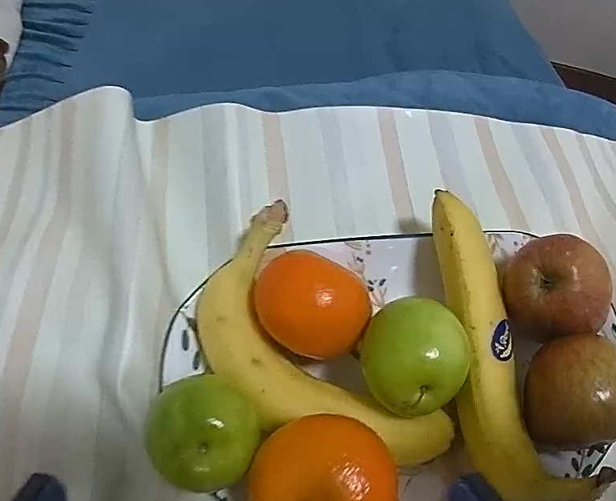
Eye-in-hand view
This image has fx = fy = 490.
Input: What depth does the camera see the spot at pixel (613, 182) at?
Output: 35.0 cm
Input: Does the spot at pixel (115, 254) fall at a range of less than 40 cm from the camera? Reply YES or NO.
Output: YES
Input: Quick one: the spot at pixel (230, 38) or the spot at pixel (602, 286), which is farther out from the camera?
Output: the spot at pixel (230, 38)
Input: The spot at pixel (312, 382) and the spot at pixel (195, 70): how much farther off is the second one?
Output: 63.2 cm
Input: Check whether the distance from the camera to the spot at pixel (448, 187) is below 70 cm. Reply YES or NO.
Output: YES
